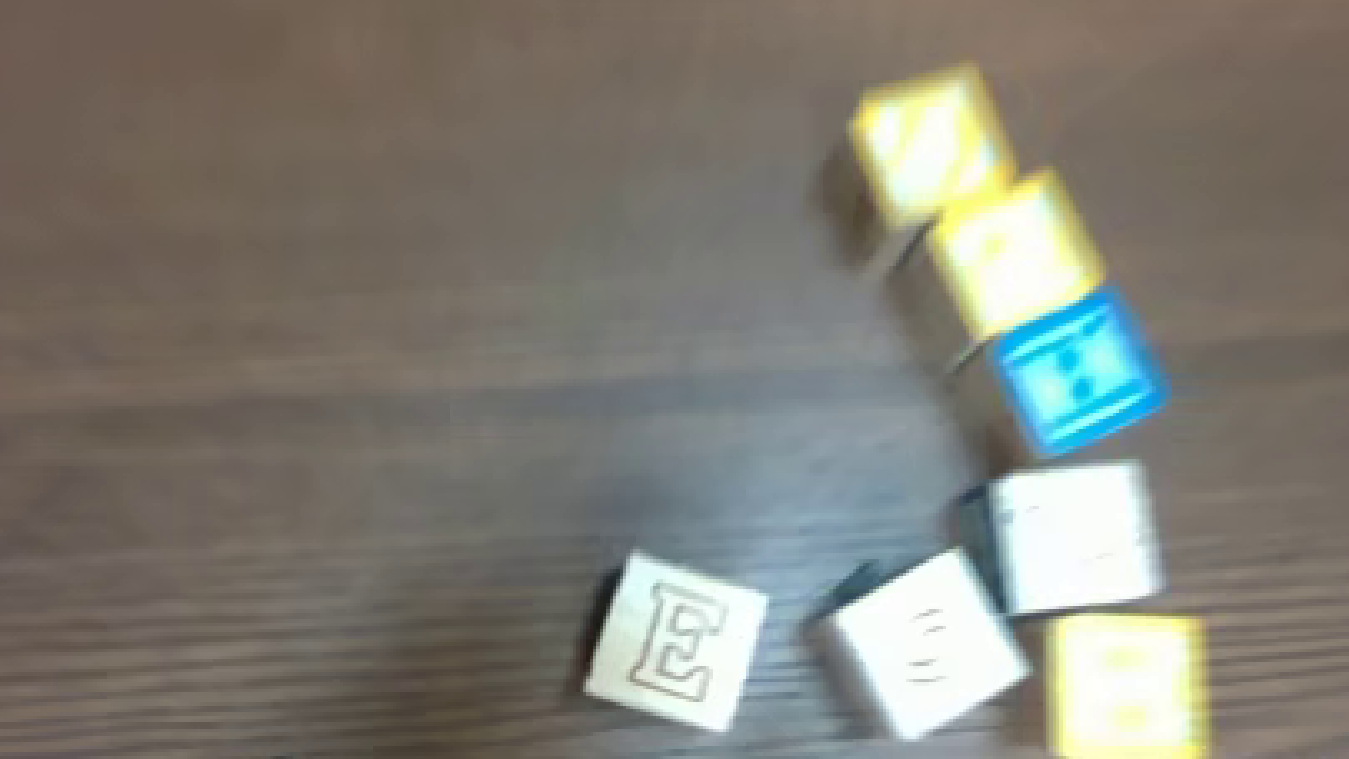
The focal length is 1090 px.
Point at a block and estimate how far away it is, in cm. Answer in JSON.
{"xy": [684, 617], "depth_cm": 22.0}
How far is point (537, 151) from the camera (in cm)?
27.2
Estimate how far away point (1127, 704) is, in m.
0.226
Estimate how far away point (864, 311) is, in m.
0.271
